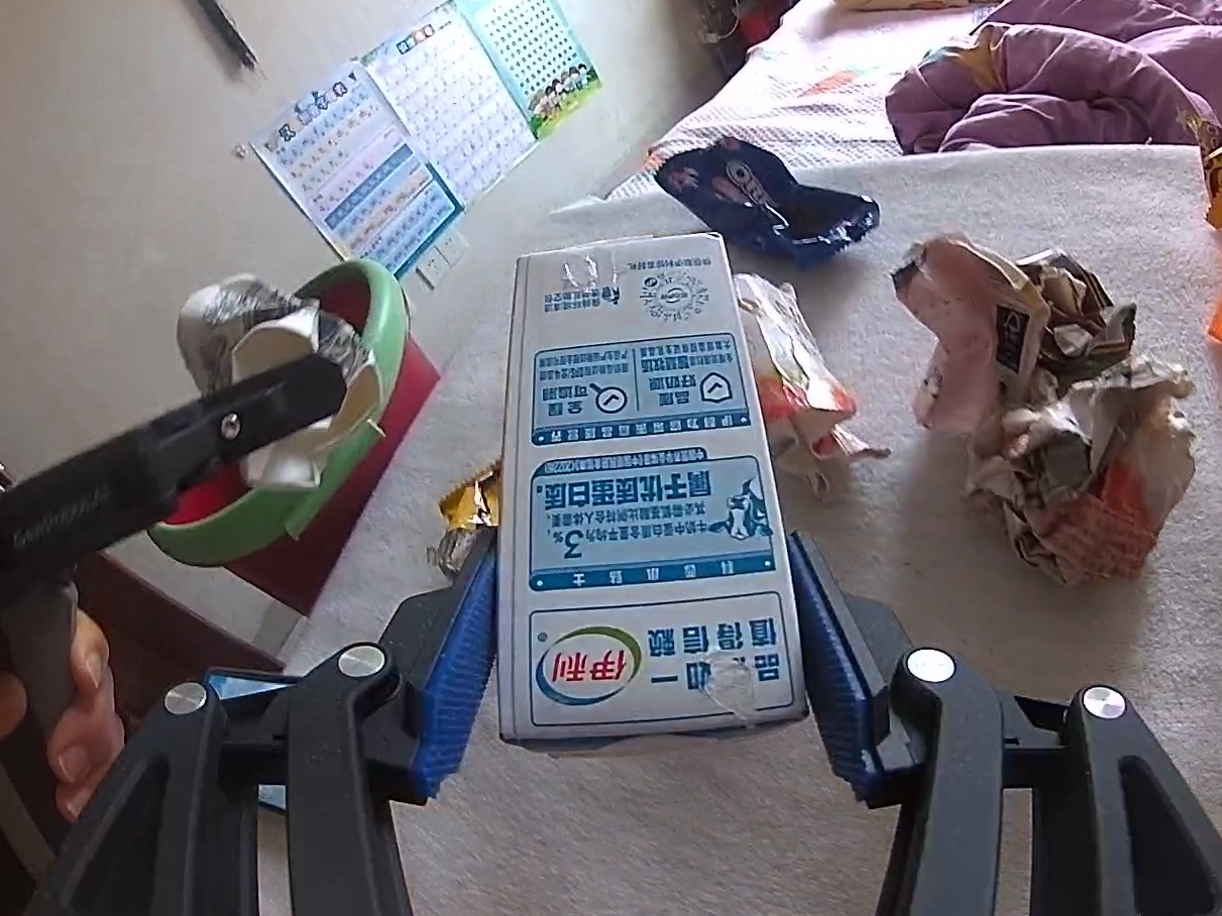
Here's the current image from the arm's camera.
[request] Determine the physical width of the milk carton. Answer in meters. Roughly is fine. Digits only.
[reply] 0.05
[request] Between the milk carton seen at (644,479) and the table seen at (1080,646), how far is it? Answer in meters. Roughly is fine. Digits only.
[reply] 0.14
